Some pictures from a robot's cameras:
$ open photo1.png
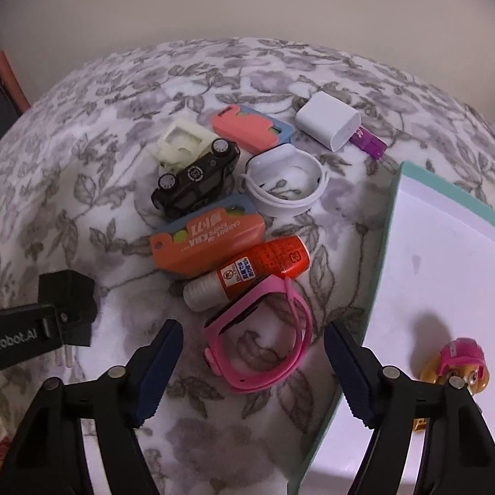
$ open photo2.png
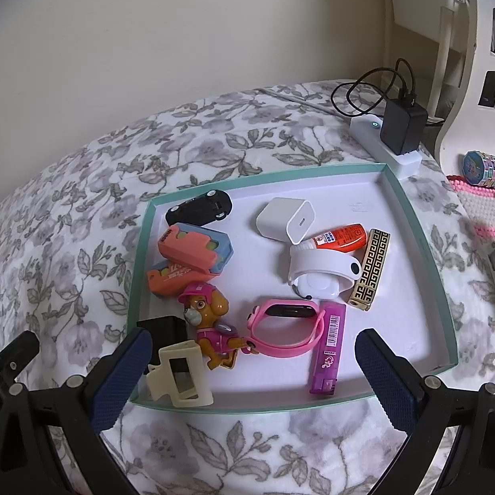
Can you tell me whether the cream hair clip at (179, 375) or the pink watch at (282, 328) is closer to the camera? Going with the cream hair clip.
